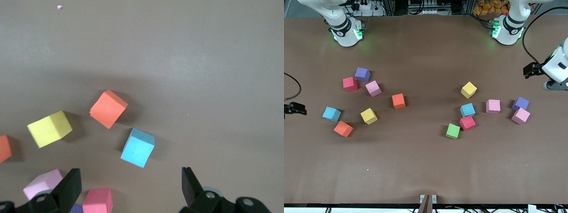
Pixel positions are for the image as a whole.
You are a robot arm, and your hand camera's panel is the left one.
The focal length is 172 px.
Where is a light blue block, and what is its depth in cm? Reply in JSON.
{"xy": [137, 147], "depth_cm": 39.1}
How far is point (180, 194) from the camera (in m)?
0.472
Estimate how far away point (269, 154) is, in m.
0.439
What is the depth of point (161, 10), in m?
0.385
